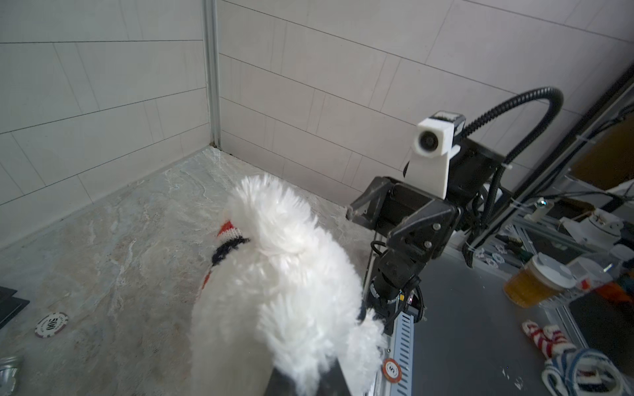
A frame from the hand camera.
The distance between the lens and the spot at [285, 98] is 74.1 centimetres.
Judging by eye, the spot at [383, 189] is 26.9 centimetres from the camera.
The Euclidean distance from the spot at [437, 239] to the spot at [383, 189] measures 7.8 centimetres.
In this photo, of the spot at [248, 135] and the spot at [173, 62], the one closer to the camera is the spot at [173, 62].
Depth-wise, the spot at [437, 239] exceeds the spot at [309, 336] by 17.4 centimetres.
From the lens, the spot at [315, 26] is about 60.4 centimetres away.
